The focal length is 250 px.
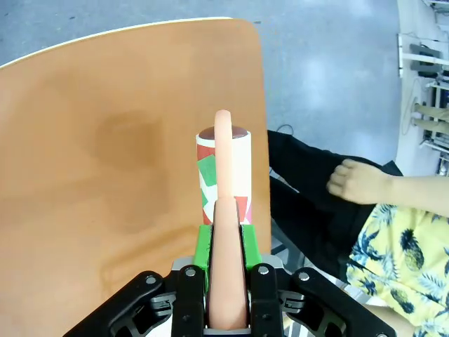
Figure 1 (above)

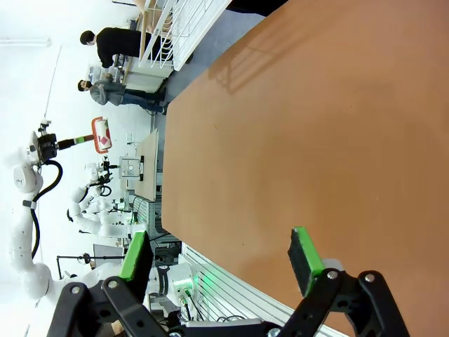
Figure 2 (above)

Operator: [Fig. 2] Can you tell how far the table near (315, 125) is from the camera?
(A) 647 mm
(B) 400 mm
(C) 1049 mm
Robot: B
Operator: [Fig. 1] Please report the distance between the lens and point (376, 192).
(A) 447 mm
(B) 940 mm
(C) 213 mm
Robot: A
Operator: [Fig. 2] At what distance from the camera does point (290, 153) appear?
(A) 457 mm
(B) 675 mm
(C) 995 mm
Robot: A
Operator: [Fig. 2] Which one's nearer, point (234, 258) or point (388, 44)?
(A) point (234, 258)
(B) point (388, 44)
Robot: B
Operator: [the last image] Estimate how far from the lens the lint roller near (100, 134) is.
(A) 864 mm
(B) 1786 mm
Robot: A
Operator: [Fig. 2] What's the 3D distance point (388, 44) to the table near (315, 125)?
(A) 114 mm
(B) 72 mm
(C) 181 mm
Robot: C
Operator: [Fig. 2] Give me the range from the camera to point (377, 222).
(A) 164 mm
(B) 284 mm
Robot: B
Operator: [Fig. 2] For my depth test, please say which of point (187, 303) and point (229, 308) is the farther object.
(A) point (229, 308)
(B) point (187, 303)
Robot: B
